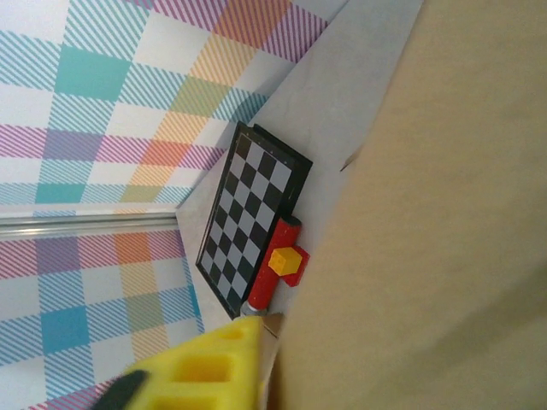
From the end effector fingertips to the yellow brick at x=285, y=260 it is 444 millimeters.
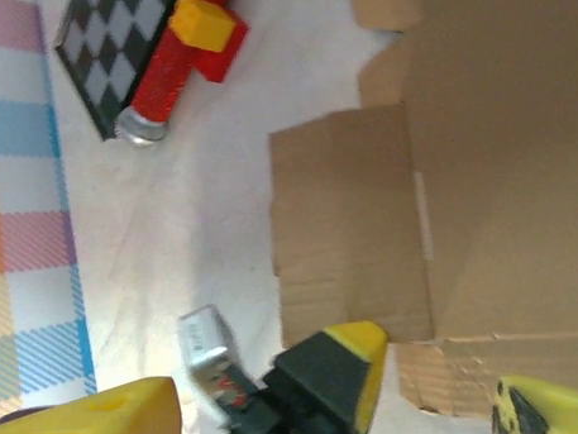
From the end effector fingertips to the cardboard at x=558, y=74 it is 249 millimeters.
